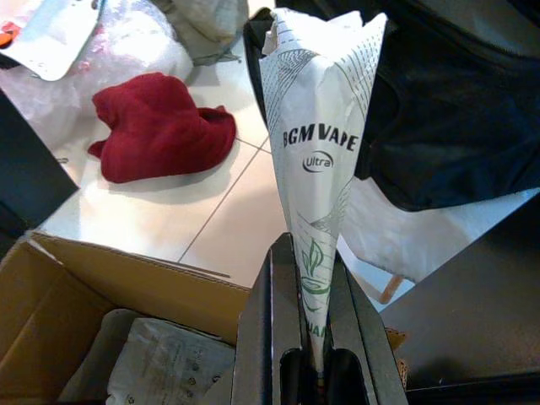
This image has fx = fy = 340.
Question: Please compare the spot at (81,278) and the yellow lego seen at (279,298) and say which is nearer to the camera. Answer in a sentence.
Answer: There isn't a yellow lego in this view.

